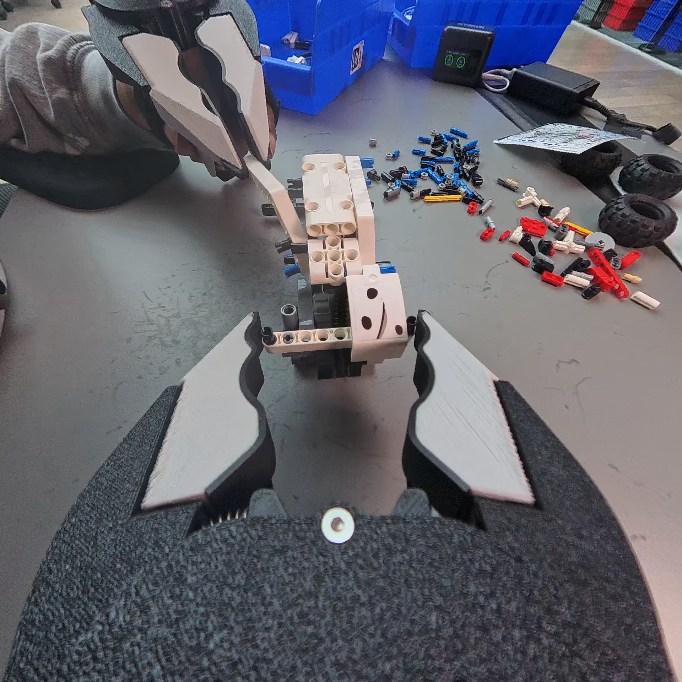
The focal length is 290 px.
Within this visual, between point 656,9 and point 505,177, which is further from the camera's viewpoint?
point 656,9

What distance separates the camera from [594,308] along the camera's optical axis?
228 mm

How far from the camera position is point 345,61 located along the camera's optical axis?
1.271 ft

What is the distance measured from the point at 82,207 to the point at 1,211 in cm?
18.4

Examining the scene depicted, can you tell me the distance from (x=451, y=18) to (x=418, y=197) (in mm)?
378

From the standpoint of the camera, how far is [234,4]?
17.6 centimetres

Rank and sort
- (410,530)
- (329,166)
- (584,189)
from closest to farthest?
(410,530), (329,166), (584,189)

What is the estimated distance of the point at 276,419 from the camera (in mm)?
173

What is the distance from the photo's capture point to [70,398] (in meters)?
0.174

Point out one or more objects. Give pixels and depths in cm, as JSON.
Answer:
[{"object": "printed sheet", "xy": [557, 137], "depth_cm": 32.9}, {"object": "black power brick", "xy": [550, 85], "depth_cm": 40.6}, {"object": "spotted white curved panel", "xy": [376, 319], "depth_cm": 12.1}, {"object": "scuffed grey tabletop", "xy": [147, 295], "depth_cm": 21.7}, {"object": "white perforated beam", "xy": [308, 337], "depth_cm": 13.4}]

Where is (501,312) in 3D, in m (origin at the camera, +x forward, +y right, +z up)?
(0.222, 0.124, 0.022)

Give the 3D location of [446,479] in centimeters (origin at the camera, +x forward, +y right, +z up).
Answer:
(6.5, 2.4, -3.1)

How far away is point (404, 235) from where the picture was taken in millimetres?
265

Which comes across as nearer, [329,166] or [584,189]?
[329,166]

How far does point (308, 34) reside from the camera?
0.519m

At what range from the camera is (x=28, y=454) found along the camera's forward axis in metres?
0.157

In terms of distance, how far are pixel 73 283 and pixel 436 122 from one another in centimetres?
44.9

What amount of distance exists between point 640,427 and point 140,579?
0.257 m
